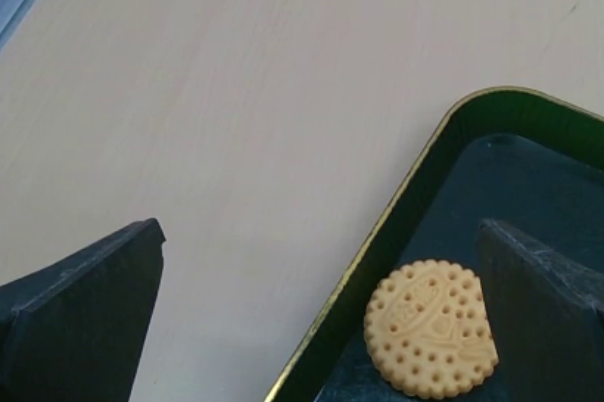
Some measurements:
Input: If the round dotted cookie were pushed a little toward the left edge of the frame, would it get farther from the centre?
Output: no
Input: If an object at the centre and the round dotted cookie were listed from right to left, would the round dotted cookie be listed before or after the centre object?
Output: before
